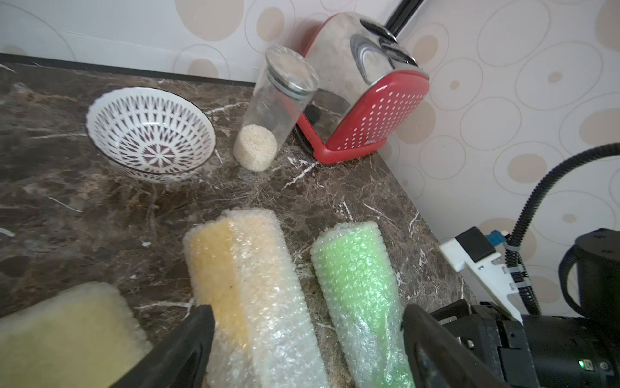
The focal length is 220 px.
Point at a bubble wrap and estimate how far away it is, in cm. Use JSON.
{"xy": [354, 270], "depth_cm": 25.1}
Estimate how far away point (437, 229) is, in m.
0.59
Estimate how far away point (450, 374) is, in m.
0.07
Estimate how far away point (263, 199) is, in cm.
32.7
